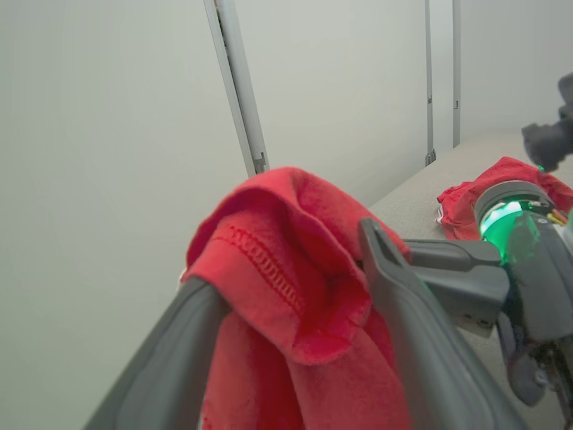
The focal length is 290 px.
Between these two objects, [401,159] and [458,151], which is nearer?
[458,151]

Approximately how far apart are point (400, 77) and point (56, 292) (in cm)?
128.1

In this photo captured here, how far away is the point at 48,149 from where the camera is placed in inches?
18.80

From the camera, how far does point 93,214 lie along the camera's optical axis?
1.762 ft

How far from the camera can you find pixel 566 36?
0.891 m

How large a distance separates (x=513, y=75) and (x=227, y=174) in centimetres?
122.0

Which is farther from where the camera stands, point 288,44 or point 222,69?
point 288,44

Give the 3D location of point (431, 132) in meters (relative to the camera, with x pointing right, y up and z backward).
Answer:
(0.760, 0.432, -1.459)

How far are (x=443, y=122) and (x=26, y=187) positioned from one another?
157.7cm

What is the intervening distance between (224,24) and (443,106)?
117.3 centimetres

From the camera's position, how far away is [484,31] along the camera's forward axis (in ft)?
3.591

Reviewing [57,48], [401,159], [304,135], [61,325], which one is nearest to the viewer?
[57,48]

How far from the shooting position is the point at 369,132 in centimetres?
108.2

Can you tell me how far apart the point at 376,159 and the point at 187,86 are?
0.784m

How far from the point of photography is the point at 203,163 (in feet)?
2.182

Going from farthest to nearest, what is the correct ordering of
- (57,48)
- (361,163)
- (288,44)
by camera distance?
(361,163)
(288,44)
(57,48)

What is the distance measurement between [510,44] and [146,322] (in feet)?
5.054

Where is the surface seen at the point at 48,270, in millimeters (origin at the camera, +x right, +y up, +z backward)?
(-394, -92, -505)

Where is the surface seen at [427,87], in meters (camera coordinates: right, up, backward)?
(0.679, 0.618, -1.334)

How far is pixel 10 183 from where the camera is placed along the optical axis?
45.3cm

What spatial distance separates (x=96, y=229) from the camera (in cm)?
54.5

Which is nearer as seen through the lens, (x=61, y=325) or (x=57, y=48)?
(x=57, y=48)

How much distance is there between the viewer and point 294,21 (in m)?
0.753
